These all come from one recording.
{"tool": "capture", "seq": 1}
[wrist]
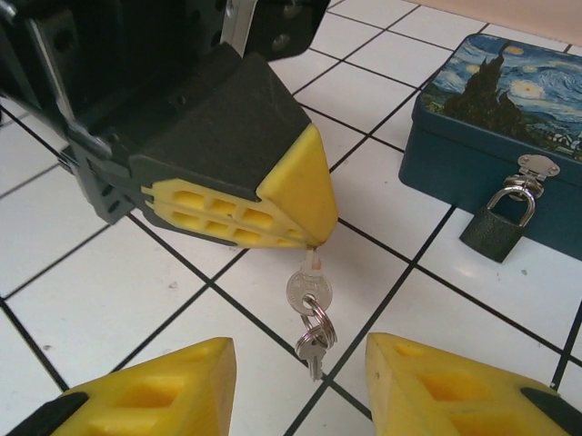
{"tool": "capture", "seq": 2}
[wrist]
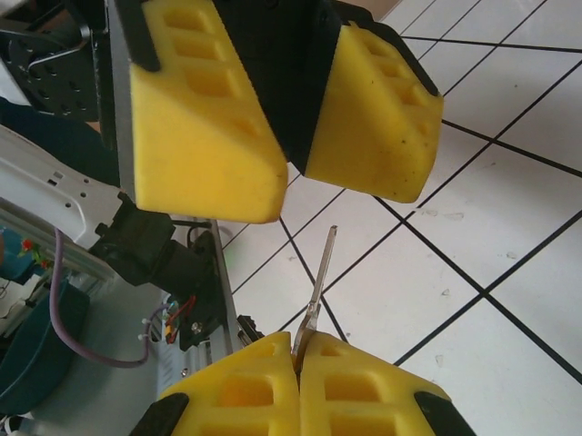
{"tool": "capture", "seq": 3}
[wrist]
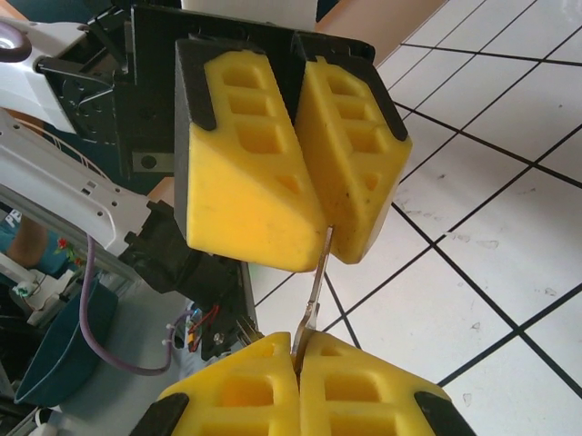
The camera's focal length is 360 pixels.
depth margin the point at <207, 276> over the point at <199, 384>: 39 cm
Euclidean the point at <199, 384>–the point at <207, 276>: 40 cm
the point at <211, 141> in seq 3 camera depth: 8 cm
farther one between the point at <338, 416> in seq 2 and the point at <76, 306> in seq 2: the point at <76, 306> in seq 2
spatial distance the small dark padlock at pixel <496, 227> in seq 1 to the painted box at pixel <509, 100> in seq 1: 9 cm
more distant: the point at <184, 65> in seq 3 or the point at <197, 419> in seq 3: the point at <184, 65> in seq 3
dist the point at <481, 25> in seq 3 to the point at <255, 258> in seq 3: 53 cm
